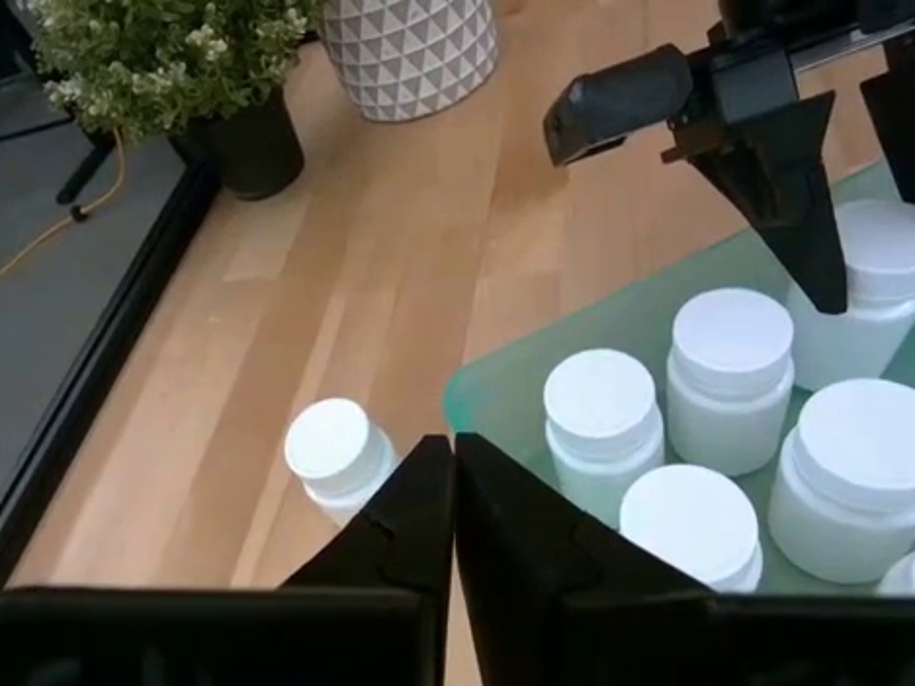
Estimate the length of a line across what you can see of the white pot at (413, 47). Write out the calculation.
Real span ~ 12.4 cm
Edges: (331, 60), (495, 60)
Span in pixels = 495 - 331 = 164 px
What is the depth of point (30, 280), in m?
2.329
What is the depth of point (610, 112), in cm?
18.2
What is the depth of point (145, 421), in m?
0.382
